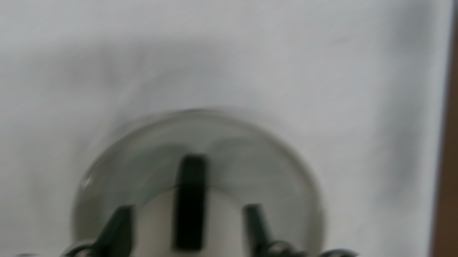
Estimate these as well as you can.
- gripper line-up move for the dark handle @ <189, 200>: 0.1cm to the right, 1.1cm up
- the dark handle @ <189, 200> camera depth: 16.2cm
